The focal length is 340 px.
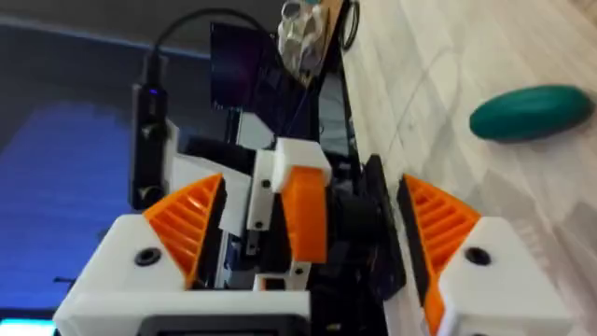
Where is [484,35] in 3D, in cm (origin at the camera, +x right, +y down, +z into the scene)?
(16.9, -11.8, 31.6)

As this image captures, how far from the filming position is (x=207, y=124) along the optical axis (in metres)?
2.783

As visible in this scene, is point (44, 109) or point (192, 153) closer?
point (192, 153)

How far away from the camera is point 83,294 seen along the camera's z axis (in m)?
0.126

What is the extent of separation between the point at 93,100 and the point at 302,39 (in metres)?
2.143

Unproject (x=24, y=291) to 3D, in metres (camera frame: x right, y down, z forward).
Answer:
(-1.568, 0.727, 1.924)

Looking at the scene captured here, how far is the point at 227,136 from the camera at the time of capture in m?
2.485

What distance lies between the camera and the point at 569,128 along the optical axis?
0.723ft

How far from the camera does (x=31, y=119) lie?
98.30 inches

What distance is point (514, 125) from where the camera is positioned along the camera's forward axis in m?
0.237

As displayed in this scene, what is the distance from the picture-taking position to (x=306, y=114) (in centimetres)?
93.8

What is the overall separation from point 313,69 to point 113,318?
1342 mm

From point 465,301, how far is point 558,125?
0.525ft

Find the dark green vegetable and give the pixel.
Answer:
(530,111)

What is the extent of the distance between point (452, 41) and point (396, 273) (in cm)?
27.1

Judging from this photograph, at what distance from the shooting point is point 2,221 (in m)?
2.090

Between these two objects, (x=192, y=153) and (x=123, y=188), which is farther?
(x=123, y=188)

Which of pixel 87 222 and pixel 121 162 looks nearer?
pixel 87 222
